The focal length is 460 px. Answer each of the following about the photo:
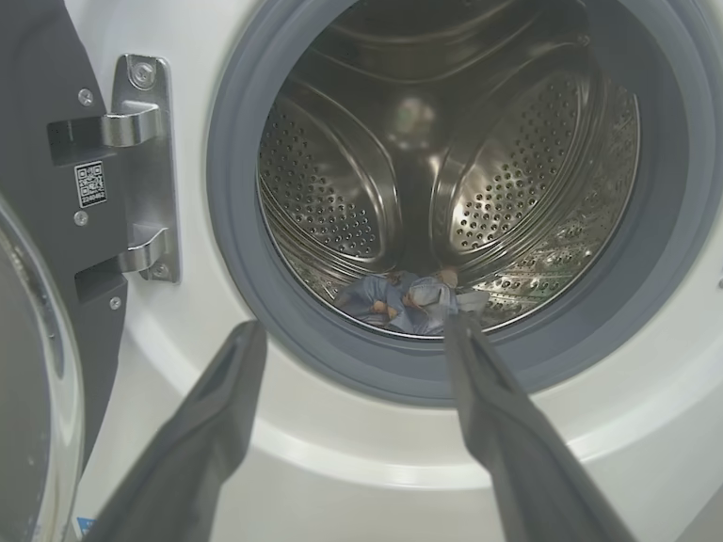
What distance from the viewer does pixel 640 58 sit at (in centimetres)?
27.9

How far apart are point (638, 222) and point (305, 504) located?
357 mm

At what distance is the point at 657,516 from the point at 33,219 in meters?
0.542

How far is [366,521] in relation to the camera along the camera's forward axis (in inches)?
16.25

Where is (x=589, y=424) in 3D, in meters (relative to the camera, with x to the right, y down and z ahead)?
(0.194, 0.131, 0.384)

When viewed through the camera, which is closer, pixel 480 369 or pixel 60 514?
pixel 480 369

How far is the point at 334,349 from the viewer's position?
1.144 feet

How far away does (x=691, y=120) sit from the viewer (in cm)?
27.1

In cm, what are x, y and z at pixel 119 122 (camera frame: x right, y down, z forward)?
(-12.4, -7.6, 23.6)

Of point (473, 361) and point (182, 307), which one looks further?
point (182, 307)

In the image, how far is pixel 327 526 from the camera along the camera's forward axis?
0.416 m

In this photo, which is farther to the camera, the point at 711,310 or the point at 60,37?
the point at 711,310

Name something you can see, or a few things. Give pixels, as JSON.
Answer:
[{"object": "steel drum", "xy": [444, 163]}]

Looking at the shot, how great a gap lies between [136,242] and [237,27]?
0.137 metres

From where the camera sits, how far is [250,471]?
0.377 metres

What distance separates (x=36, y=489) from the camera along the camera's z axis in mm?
148

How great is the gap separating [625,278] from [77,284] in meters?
0.362

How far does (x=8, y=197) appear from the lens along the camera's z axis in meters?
0.184
